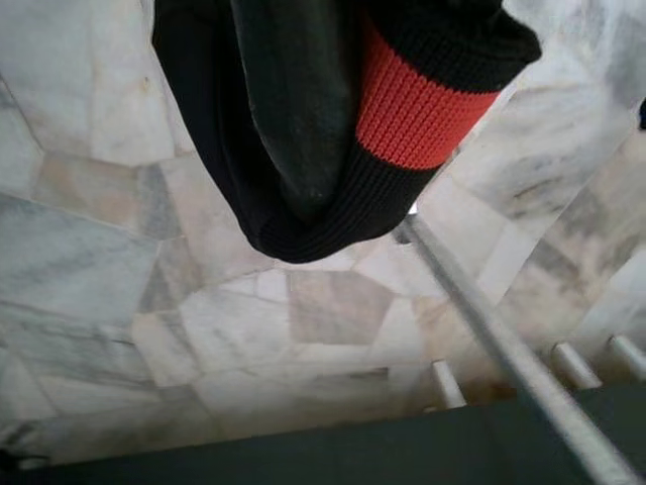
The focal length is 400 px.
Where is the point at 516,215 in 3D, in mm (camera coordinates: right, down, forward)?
(446, -66, 933)

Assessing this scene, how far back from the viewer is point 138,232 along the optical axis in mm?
834

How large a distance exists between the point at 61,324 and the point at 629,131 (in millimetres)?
1327

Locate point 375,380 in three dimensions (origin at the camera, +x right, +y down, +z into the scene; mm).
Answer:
(156, 401, 1192)

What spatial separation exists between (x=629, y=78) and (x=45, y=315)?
1321 mm

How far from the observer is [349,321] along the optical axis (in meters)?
1.045

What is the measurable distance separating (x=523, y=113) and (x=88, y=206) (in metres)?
0.871

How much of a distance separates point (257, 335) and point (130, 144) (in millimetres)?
541

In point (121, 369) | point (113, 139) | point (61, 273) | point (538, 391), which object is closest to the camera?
point (538, 391)

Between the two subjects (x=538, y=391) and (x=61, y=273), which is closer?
(x=538, y=391)

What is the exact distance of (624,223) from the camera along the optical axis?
3.256 ft

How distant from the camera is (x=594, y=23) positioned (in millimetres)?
714

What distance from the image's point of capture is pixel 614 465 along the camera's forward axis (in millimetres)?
187

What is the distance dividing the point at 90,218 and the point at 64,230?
0.063 m

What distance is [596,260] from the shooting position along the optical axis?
1.046 metres

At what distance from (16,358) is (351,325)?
32.25 inches

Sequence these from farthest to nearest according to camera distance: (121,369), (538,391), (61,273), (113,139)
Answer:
(121,369), (61,273), (113,139), (538,391)

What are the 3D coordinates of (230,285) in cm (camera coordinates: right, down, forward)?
(-21.3, 9.4, 93.4)

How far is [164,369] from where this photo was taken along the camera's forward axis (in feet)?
3.455

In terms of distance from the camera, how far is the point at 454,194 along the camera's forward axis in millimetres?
877

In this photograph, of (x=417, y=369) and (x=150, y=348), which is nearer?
(x=150, y=348)

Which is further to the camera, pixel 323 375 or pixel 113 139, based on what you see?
pixel 323 375

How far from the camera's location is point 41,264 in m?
0.848
